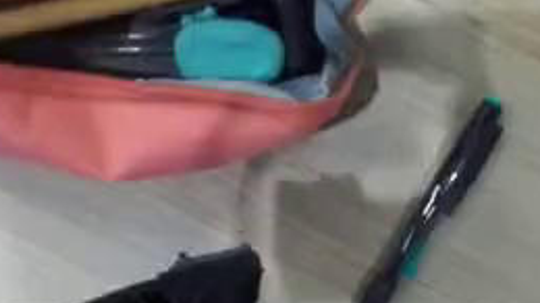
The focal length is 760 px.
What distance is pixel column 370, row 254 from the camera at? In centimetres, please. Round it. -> 35 centimetres.
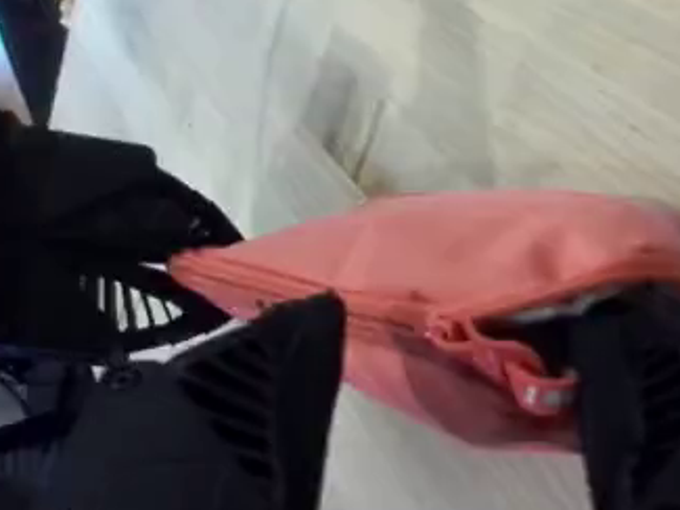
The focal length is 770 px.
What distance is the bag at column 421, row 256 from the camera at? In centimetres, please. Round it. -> 23 centimetres.
